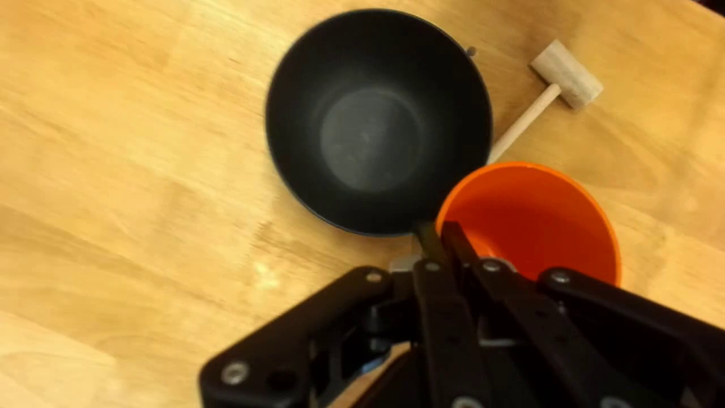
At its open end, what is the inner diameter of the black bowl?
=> 6in
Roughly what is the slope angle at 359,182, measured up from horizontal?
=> 3°
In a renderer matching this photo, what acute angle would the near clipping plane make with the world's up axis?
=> 84°
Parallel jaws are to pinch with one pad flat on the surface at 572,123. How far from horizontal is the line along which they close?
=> 90°
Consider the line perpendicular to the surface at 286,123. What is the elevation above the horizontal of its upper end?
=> 28°
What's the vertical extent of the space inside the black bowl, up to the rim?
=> 2in
